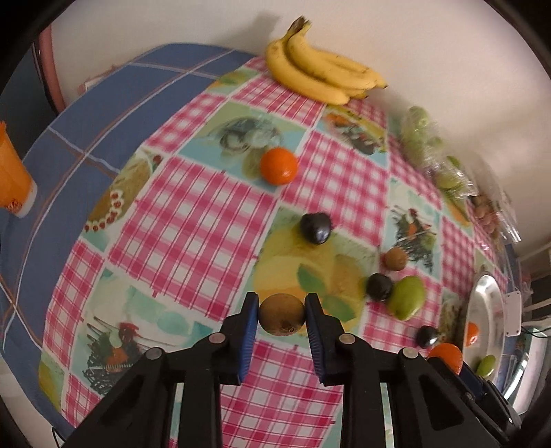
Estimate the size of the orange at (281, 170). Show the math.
True size ≈ 3.7 cm
Edges: (268, 150), (289, 182)
Size in pixels = sqrt((289 - 268)^2 + (182 - 150)^2) = 38 px
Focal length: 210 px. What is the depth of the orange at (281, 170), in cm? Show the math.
Depth = focal length * true size / size in pixels = 210 * 3.7 / 38 = 20.4 cm
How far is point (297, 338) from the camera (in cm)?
16.7
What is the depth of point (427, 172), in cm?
29.1
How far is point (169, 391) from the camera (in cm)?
5.8
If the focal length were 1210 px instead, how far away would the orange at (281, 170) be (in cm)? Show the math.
Depth = focal length * true size / size in pixels = 1210 * 3.7 / 38 = 117.8 cm
